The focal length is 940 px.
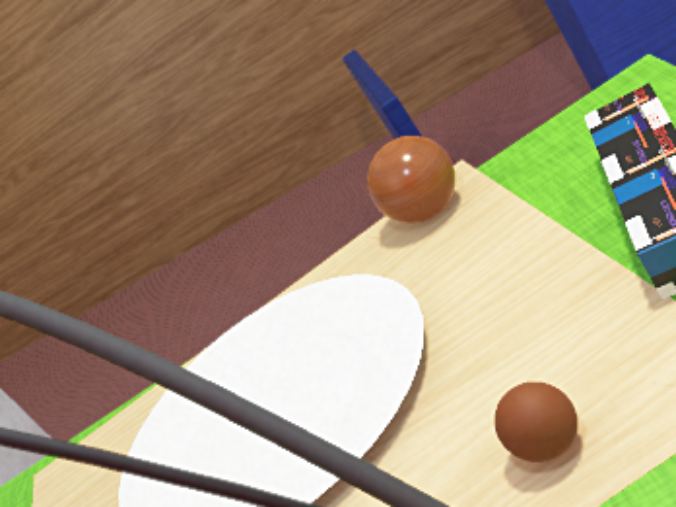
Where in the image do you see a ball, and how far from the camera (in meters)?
(535,422), 0.452 meters

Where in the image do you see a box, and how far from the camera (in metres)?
(661, 195), 0.535 metres

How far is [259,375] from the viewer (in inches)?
27.23

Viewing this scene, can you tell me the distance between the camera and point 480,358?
56.9 cm

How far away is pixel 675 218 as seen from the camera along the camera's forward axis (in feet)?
1.68

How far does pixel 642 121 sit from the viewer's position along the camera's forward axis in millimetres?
607

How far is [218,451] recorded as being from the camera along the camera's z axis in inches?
25.28
